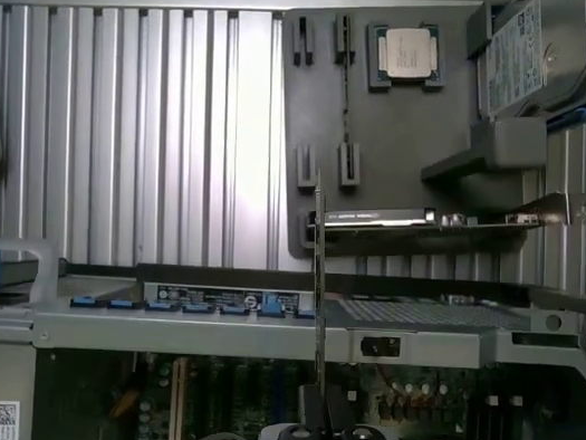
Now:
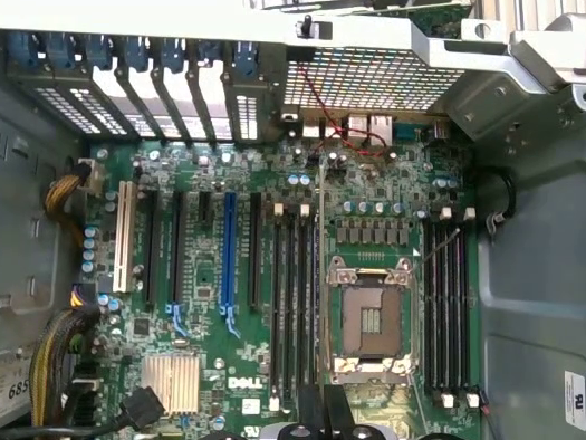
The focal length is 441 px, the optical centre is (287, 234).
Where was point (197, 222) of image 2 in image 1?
[246, 396]
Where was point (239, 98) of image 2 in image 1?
hidden
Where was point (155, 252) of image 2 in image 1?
[206, 422]
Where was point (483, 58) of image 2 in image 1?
[552, 351]
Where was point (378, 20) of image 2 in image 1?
[448, 336]
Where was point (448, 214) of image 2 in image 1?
[494, 403]
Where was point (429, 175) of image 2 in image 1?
hidden
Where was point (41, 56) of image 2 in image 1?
hidden
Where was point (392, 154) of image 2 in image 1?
hidden
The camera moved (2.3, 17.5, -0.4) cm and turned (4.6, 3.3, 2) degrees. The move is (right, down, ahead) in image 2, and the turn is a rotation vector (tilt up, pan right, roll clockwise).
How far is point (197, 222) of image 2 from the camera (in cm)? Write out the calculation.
Match in image 1: (246, 396)
Lens distortion: small
With the camera's turn undone = (246, 396) rotated by (-4.6, -3.3, -2) degrees = (225, 441)
Disparity in y = 441 - 222 = 219 px
Pixels from centre = 441 - 234 = 207 px
Depth = (focal length * move down - pixels from centre * move ahead) / disparity = (441 * 17.5 - 207 * (-0.4)) / 219 = (7717.5 - (-82.8)) / 219 = 7800.3 / 219 = 35.6 cm
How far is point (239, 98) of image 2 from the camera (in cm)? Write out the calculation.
Match in image 1: hidden, so can't triangulate
Depth by eye: about 27.7 cm
